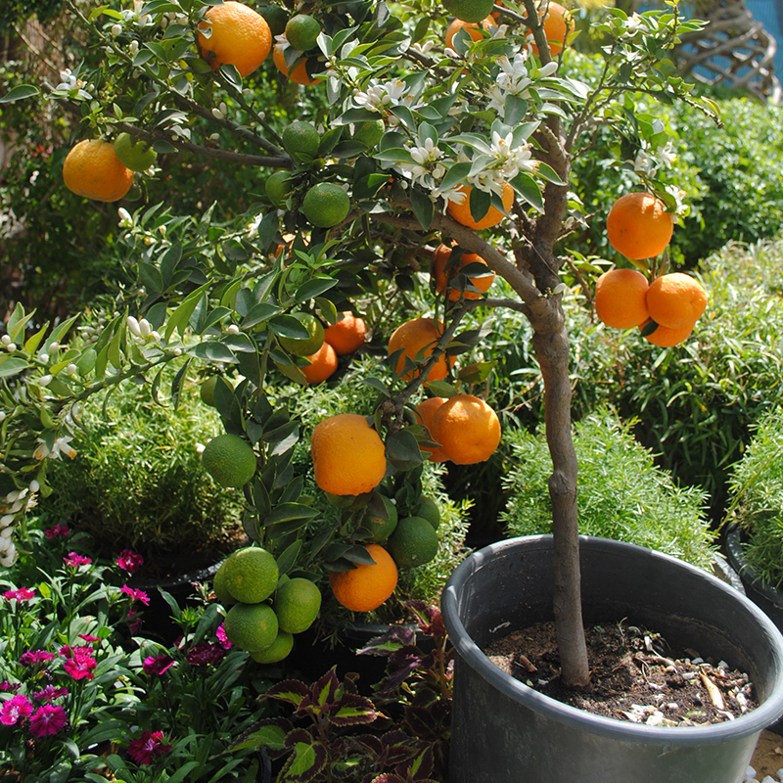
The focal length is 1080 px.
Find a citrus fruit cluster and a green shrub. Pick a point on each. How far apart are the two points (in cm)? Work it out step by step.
Citrus fruit cluster: at (634, 290), depth ≈ 93.2 cm
Green shrub: at (610, 492), depth ≈ 120.7 cm
Difference across the image ≈ 20.4 cm
Depth difference = 120.7 − 93.2 = 27.5 cm
Straight-line distance = √(difference across the image² + depth difference²) = √(20.4² + 27.5²) = 34.2 cm
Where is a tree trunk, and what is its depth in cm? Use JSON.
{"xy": [563, 503], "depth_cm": 94.9}
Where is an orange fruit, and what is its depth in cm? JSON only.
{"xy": [346, 455], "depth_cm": 82.5}
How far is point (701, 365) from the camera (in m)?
1.497
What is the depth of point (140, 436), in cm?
126.9
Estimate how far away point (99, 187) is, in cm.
87.9
